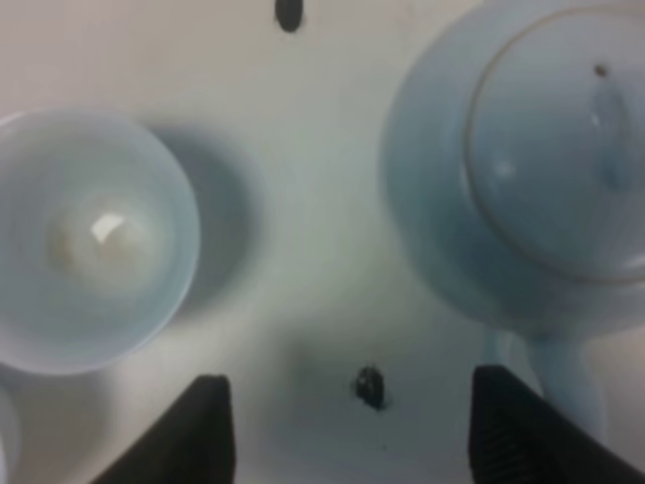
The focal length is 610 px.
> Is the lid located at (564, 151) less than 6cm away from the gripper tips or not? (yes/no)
No.
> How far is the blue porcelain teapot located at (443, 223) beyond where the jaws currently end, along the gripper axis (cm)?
6.2cm.
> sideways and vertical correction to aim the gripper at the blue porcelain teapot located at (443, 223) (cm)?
Right 3.0cm; up 1.5cm.
